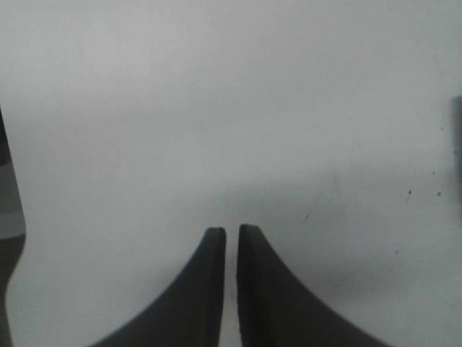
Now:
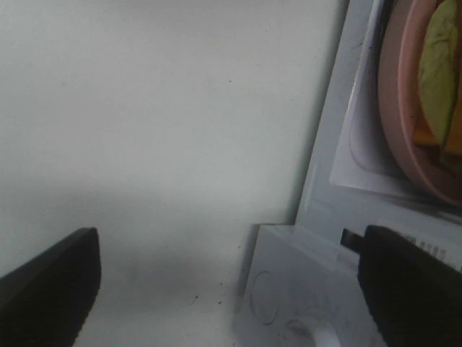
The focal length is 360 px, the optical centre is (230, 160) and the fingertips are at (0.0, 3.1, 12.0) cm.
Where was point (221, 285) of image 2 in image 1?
[435, 174]
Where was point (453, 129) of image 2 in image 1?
out of view
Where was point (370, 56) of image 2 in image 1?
out of view
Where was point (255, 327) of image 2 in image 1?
out of view
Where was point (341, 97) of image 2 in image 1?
out of view
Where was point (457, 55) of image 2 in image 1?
out of view
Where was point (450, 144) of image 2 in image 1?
out of view
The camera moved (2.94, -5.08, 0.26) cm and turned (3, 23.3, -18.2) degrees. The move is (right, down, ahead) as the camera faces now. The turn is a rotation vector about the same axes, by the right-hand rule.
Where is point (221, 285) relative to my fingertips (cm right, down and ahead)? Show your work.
Same point in image 1: (435, 174)
Lens distortion: small
Corrected for the turn = (435, 174) rotated by (-3, -23.3, 18.2) degrees = (258, 225)
Shift in y = 225 − 285 = -60 px
Pixels from centre = 225 − 160 = 65 px
Depth = (focal length × move down − pixels from centre × move ahead) ÷ shift = (360 × (-5.08) − 65 × 0.26) ÷ (-60) = (-1828.8 − 16.9) ÷ (-60) = -1845.7 ÷ (-60) = 30.8 cm
Right of the camera = (x − centre x) × depth ÷ focal length = (221 − 230) × 30.8 ÷ 360 = -0.8 cm
Down from the camera = (y − centre y) × depth ÷ focal length = (285 − 160) × 30.8 ÷ 360 = 10.7 cm
Offset = (right, down, depth) − fingertips = (-0.8, 10.7, 30.8) − (0.0, 3.1, 12.0) = (-0.8, 7.6, 18.8) cm
Would the fingertips close on that exact spot? no
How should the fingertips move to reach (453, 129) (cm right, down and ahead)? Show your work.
Same point in image 1: out of view, so can't triangulate
Depth by eye ≈ 26.6 cm
Right of the camera ≈ 16.2 cm
Down from the camera ≈ -2.3 cm
Offset = (right, down, depth) − fingertips = (16.2, -2.3, 26.6) − (0.0, 3.1, 12.0) = (16.2, -5.4, 14.6) cm
Would the fingertips close on that exact spot? no
